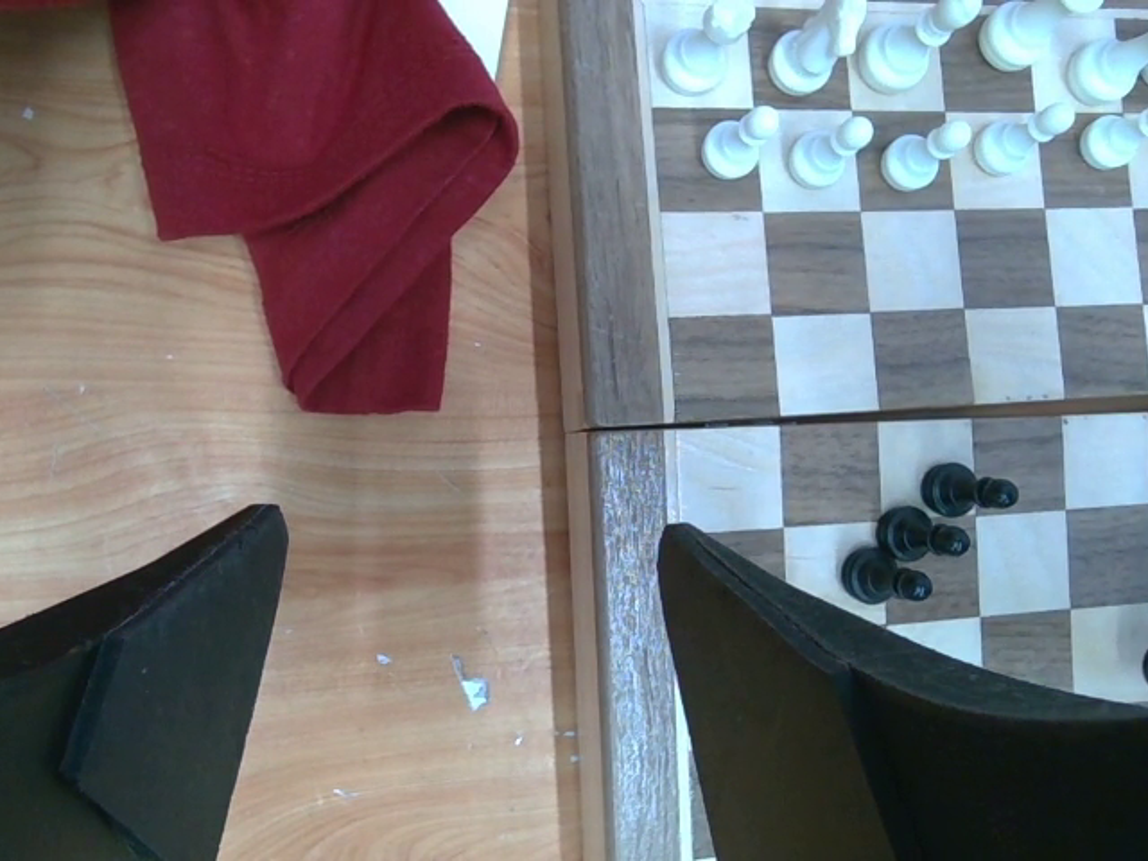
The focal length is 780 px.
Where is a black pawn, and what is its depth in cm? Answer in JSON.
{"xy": [953, 492], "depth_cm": 21.7}
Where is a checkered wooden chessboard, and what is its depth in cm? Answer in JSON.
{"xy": [983, 287], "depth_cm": 22.7}
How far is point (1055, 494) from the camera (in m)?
0.228
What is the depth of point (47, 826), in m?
0.069
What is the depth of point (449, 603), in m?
0.229
